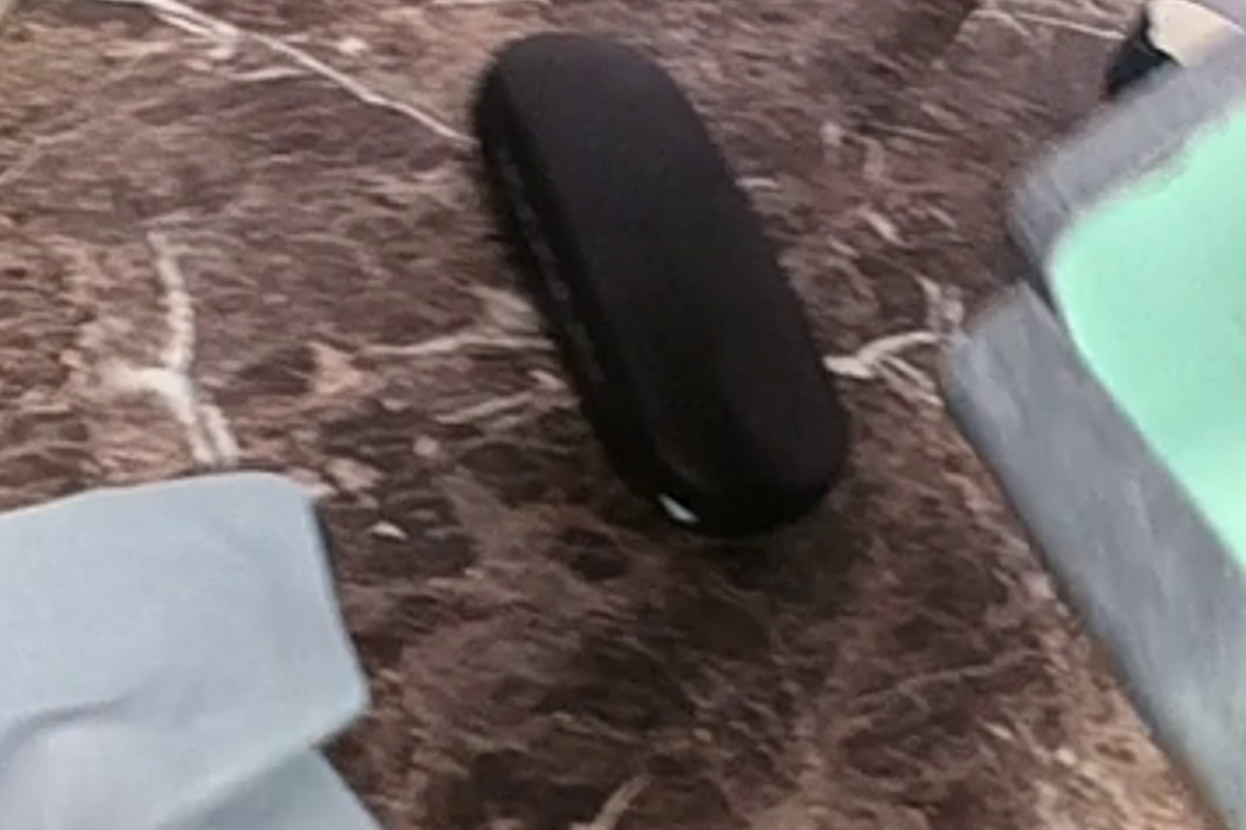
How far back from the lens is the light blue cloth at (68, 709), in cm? 19.9cm
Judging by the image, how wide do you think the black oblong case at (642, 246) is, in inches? 2.5in
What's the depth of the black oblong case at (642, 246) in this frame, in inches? 11.4in
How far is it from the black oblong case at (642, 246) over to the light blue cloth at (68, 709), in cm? 17.0cm
